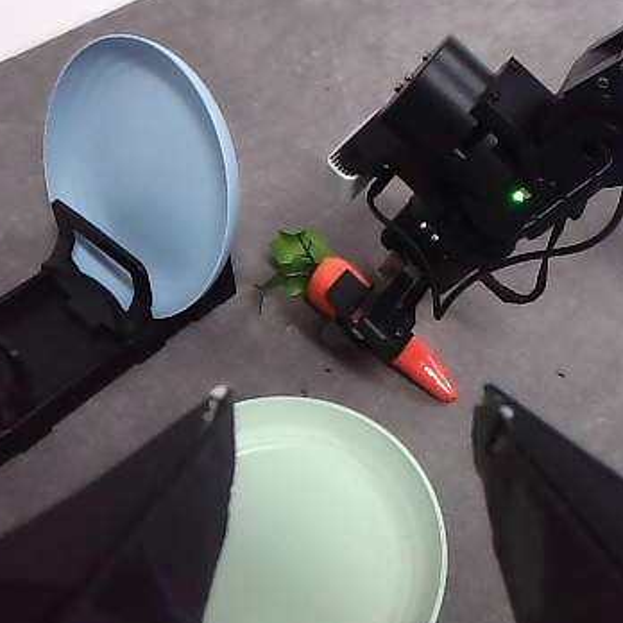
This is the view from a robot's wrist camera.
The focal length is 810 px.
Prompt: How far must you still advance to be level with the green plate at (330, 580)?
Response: Estimated 259 millimetres.

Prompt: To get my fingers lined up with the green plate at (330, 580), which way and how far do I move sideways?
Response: Looks like 15 millimetres to the left.

